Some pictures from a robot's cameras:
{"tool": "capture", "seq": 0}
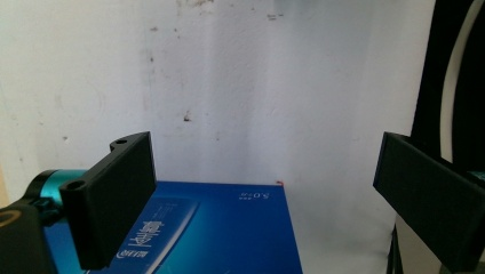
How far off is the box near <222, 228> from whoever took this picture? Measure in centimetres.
Roughly 21.6 centimetres

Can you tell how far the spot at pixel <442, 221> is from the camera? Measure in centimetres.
Roughly 7.0 centimetres

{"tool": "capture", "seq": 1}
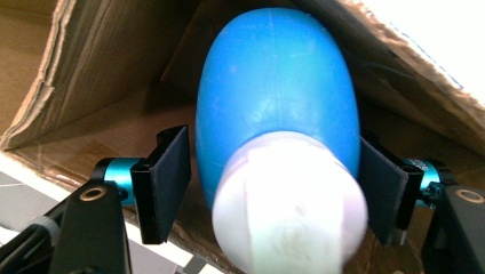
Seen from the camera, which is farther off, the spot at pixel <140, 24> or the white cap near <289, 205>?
The spot at pixel <140, 24>

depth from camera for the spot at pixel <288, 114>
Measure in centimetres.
Roughly 6.1 centimetres

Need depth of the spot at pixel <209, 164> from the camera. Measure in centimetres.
Roughly 6.8 centimetres

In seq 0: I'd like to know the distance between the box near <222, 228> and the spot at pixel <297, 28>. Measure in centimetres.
Roughly 21.3 centimetres

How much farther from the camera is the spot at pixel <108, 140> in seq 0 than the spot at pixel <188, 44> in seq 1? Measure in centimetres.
8.1 centimetres

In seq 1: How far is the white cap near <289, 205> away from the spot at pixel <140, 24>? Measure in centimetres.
Roughly 11.1 centimetres

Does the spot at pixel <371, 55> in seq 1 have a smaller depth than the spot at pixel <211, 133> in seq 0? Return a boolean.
True

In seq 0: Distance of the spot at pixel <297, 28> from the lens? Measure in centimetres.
Roughly 25.9 centimetres

